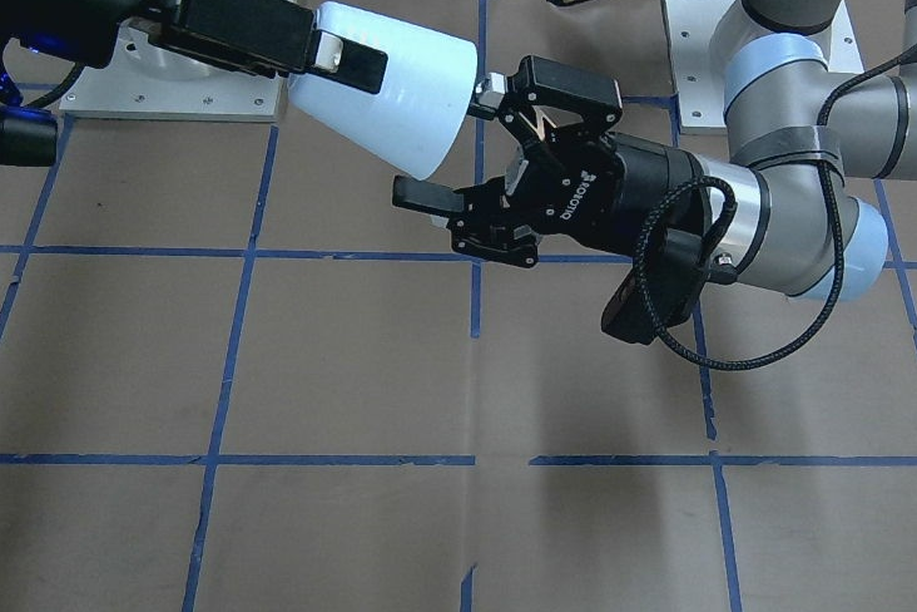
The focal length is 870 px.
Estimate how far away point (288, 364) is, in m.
0.900
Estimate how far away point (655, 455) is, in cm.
86.4
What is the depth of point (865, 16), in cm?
119.7
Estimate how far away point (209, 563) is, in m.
0.796
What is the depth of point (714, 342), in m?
0.932
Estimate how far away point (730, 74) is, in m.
0.653
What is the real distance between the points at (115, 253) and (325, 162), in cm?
25.0
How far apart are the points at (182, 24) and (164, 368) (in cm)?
58.5
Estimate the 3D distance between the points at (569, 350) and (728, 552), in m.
0.257
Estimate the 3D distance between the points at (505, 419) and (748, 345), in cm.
27.5
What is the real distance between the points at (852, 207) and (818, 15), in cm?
52.0
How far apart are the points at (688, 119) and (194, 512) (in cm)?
71.6
